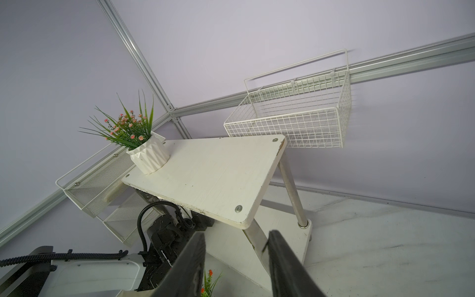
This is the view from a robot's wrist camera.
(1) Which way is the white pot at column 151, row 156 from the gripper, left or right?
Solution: left
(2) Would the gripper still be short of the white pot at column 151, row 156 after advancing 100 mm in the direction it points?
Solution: yes
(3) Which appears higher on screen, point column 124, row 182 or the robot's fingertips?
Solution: point column 124, row 182
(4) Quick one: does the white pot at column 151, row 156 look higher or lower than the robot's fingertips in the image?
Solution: higher
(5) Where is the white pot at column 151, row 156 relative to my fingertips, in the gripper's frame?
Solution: left 237 mm, then down 144 mm, then forward 337 mm
